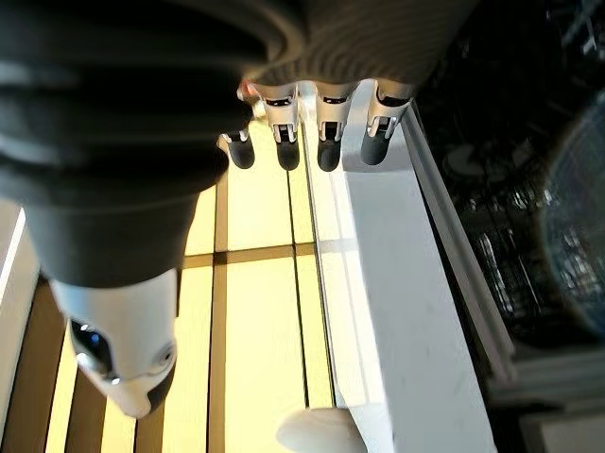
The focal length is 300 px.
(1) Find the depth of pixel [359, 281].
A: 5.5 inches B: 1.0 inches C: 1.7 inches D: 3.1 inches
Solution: A
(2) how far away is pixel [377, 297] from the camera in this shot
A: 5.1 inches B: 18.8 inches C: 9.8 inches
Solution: A
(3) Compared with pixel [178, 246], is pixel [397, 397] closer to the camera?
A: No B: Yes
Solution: A
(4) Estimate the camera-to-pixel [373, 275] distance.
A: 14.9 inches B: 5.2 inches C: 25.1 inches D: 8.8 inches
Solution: B
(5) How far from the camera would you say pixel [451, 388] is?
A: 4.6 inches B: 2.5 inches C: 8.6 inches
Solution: A
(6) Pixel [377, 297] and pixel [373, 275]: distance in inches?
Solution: 0.4 inches
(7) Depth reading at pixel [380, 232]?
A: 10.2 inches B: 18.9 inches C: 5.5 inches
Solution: C
